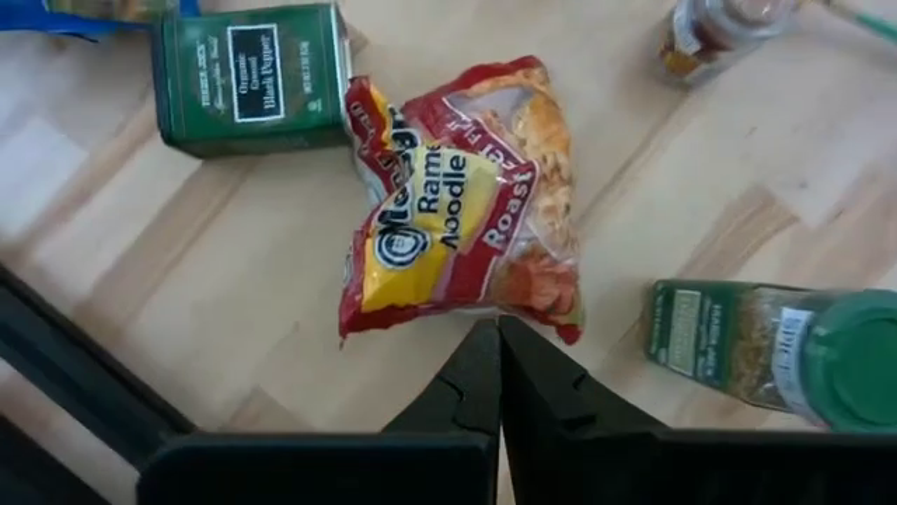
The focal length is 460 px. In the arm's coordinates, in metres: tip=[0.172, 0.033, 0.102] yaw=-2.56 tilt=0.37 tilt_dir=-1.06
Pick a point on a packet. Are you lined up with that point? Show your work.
Packet: pixel (466, 244)
Spot straight below the gripper: (472, 306)
Gap right in the picture ≈ -0.003 m
Gap up in the picture ≈ 0.025 m
Picture right, in the arm's axes = (cos(yaw), sin(yaw)) = (cos(-2.56), sin(-2.56)) = (-0.836, -0.549)
Picture up, in the arm's axes = (-sin(yaw), cos(yaw)) = (0.549, -0.836)
Move = gap right × picture right + gap up × picture up = -0.003 × (-0.836, -0.549) + 0.025 × (0.549, -0.836) = (0.016, -0.019) m
Goal = tip + move = (0.172, 0.033) + (0.016, -0.019) = (0.188, 0.014) m
Distance to move = √(0.016² + (-0.019)²) = 0.025 m
Lined up (within 0.02 m)? 0.025 ≥ 0.02, so no
